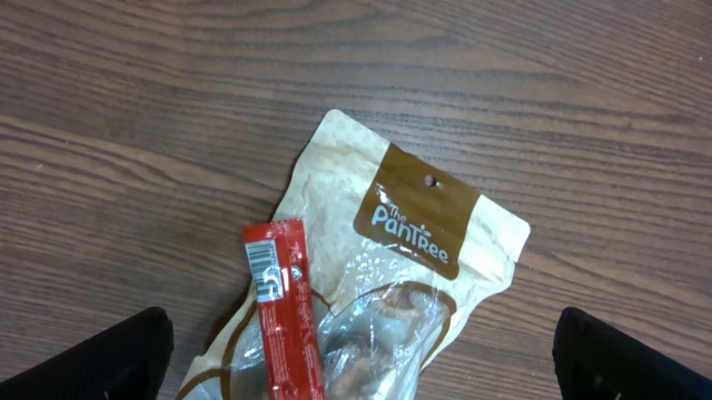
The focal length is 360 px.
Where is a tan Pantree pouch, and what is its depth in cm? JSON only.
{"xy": [416, 242], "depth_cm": 20.7}
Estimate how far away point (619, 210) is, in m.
0.254
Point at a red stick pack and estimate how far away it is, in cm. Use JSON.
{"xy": [275, 240], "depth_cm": 19.9}
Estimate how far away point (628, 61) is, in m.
0.251
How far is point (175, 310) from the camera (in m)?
0.215
